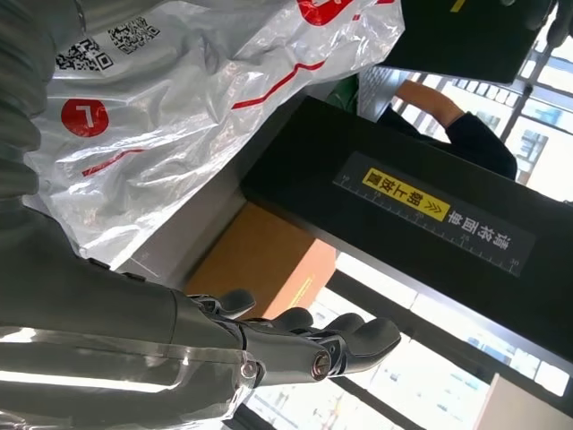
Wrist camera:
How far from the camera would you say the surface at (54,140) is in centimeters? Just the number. 17.6
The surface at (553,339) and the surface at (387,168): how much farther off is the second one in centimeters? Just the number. 9.2
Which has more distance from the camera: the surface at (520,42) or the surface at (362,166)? surface at (520,42)
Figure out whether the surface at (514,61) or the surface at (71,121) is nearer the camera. surface at (71,121)
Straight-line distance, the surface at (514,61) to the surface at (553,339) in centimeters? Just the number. 38.4
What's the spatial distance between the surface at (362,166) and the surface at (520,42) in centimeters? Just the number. 32.6
